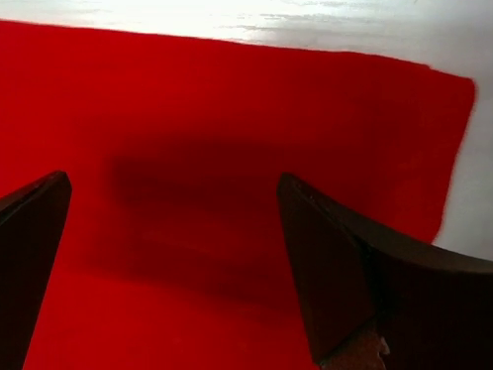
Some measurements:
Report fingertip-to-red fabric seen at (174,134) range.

1.1 inches in a straight line.

